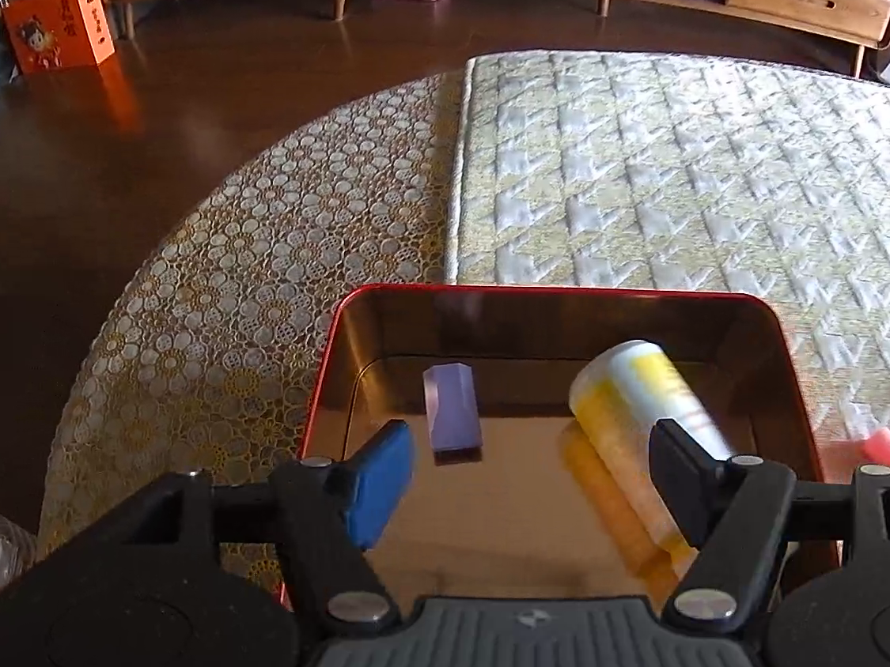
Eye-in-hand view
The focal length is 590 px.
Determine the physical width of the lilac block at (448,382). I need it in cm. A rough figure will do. about 2 centimeters
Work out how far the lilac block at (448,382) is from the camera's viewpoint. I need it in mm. about 250 millimeters
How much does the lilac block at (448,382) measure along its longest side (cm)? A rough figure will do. about 4 centimeters
